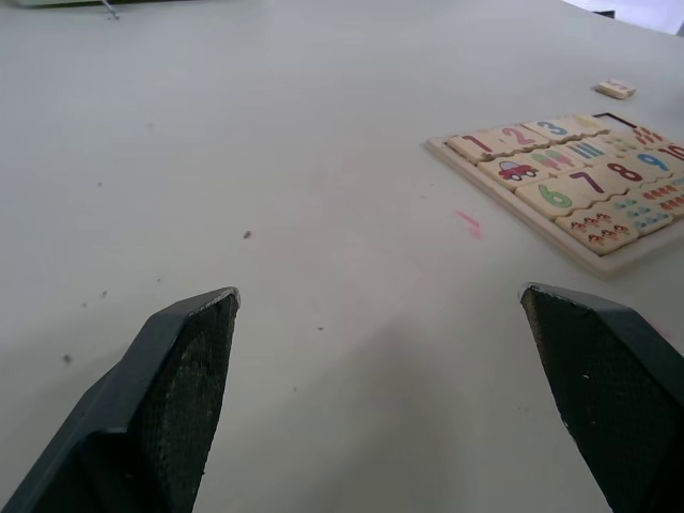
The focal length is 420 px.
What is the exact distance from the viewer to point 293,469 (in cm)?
10.9

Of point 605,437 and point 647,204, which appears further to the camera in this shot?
point 647,204

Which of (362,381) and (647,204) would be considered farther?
(647,204)

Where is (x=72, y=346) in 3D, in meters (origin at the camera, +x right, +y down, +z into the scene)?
(-0.083, 0.028, 0.128)

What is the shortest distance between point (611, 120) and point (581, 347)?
335 millimetres

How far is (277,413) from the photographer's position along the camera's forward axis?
12.0cm

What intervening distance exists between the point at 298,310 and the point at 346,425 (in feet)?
0.15

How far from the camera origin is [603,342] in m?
0.07

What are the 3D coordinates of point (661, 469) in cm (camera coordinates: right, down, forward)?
(4.7, 3.1, 6.1)

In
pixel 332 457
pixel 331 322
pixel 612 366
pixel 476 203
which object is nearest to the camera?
pixel 612 366

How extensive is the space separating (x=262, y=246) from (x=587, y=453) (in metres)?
0.13

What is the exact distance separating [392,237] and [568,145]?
17.3cm

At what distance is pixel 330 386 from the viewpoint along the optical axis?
13.0 centimetres

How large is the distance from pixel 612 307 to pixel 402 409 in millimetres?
71

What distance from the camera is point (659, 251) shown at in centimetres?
20.8

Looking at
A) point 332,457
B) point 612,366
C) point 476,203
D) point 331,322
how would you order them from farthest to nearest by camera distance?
point 476,203, point 331,322, point 332,457, point 612,366

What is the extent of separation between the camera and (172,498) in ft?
0.21

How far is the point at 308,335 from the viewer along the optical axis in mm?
143

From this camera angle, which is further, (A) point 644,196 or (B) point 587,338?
(A) point 644,196

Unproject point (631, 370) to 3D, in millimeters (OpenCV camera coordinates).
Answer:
(45, 18, 65)

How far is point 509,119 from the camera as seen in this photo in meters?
0.31

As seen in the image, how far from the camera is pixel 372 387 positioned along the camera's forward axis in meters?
0.13

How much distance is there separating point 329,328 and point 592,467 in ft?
0.29
